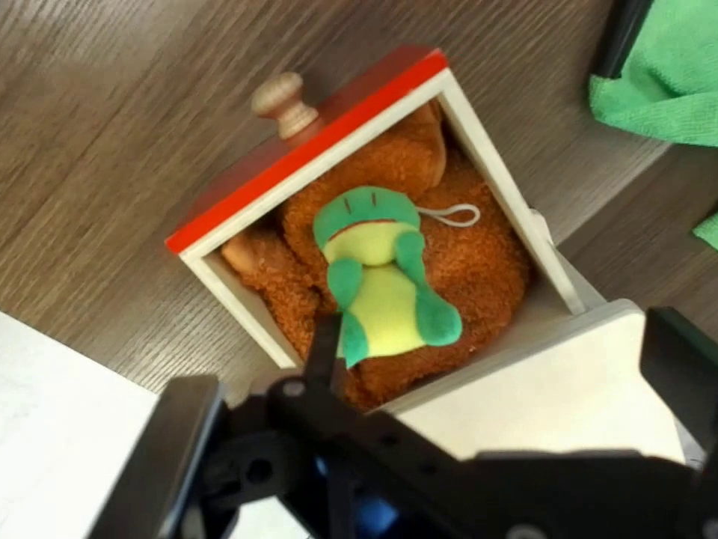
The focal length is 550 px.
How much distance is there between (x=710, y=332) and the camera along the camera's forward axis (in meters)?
0.34

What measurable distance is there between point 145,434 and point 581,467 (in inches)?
3.10

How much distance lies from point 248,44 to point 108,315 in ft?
0.54

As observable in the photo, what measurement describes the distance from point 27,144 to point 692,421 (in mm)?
287

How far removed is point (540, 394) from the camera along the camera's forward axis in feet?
0.68

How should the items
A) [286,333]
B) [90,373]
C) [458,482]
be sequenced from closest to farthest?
[458,482]
[286,333]
[90,373]

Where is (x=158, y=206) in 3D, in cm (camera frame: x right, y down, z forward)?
(-9.9, -3.1, 28.2)

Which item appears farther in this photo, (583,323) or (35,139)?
(35,139)

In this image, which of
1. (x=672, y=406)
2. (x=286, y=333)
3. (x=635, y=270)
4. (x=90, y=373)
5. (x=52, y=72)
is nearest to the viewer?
(x=672, y=406)

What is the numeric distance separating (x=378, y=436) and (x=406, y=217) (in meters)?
0.11

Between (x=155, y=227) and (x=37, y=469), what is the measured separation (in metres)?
1.22

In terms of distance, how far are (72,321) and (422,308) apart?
22.1cm

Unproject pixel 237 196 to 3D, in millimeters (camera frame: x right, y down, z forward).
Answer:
(-40, -24, 188)

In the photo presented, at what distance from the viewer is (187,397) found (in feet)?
0.38

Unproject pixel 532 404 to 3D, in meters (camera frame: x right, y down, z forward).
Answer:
(0.068, 0.053, 0.209)

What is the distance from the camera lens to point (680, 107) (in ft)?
0.81

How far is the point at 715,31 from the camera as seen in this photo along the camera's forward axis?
251mm

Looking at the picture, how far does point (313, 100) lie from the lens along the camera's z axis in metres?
0.26

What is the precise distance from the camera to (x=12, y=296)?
0.987ft

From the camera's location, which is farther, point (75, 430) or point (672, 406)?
point (75, 430)

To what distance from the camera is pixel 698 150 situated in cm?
28.4

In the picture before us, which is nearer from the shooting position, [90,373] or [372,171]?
[372,171]

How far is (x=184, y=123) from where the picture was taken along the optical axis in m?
0.26
